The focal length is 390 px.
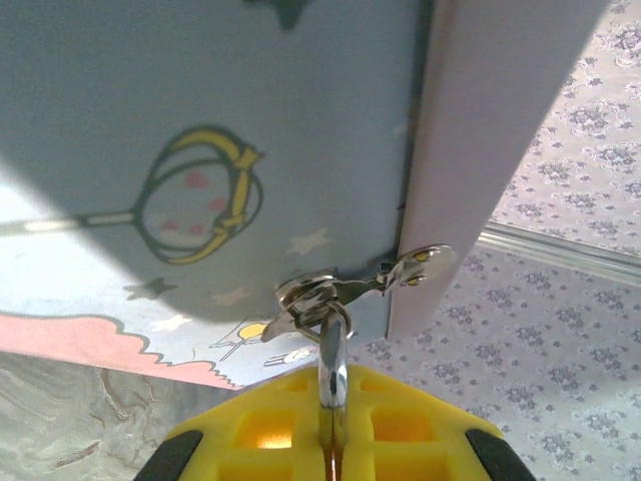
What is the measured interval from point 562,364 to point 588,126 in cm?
41.6

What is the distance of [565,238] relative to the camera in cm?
77.5

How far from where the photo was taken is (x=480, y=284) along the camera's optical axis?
0.789 metres

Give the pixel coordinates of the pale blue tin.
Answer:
[201,131]

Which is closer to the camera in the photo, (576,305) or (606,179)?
(606,179)

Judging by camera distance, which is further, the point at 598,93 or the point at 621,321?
the point at 621,321

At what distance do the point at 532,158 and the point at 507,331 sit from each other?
32.1cm

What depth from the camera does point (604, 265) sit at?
30.02 inches

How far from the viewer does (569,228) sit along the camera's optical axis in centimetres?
74.7

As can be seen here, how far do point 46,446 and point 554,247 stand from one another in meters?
0.852

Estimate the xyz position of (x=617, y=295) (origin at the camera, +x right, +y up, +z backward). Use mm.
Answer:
(562, -104, -748)

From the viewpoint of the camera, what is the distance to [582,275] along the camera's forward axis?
77.4 centimetres

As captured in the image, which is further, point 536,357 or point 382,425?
point 536,357

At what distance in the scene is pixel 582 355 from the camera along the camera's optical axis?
70.5 cm

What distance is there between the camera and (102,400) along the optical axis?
192mm

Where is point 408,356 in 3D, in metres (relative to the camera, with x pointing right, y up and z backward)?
(0.155, -0.215, -0.735)

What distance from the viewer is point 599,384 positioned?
26.76 inches

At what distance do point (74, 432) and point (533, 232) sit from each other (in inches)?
32.32
